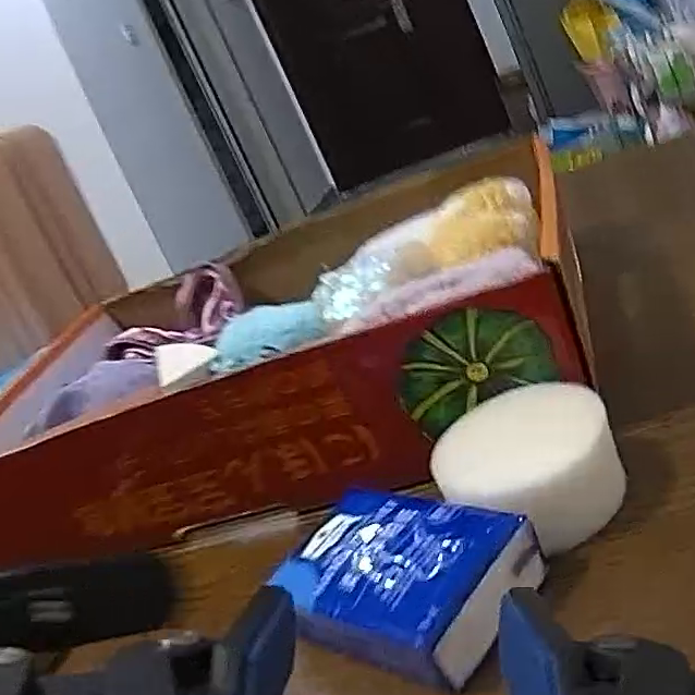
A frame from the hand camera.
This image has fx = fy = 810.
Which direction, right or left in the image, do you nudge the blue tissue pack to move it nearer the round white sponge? right
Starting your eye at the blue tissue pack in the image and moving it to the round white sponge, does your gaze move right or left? right
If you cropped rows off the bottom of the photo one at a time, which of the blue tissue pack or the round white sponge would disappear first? the blue tissue pack
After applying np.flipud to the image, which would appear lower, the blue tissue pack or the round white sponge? the round white sponge
